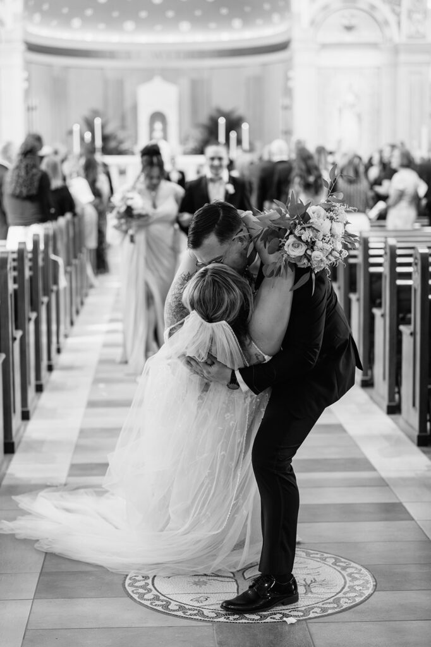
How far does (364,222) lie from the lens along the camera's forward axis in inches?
352

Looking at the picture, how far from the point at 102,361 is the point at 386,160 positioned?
21.7 feet

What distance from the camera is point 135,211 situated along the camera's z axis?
23.1 feet

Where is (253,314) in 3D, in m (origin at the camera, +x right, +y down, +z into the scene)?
(0.12, -0.03, 3.23)

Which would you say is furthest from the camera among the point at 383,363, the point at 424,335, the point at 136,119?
the point at 136,119

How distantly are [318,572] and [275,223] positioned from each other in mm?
1268

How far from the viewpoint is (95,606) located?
3.31 m

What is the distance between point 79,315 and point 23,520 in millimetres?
6088

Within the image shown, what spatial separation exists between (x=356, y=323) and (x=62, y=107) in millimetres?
17193

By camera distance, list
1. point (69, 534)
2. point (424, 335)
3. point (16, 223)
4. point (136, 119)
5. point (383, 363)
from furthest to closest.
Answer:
point (136, 119)
point (16, 223)
point (383, 363)
point (424, 335)
point (69, 534)

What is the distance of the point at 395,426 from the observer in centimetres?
580

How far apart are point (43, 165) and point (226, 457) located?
6.87 metres

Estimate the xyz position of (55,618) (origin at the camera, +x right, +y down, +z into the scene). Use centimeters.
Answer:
(-51, 94, 322)

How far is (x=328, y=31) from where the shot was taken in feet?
62.2

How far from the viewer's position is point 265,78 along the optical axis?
22.5 m

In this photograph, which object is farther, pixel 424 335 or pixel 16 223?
pixel 16 223

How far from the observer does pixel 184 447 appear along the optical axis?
143 inches

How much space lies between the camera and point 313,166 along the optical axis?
861cm

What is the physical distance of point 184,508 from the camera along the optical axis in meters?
3.64

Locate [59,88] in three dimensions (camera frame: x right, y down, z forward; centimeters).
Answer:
(-355, -533, 2289)

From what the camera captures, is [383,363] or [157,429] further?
[383,363]

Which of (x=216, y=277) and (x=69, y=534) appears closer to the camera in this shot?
(x=216, y=277)

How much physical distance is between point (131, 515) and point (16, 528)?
505mm
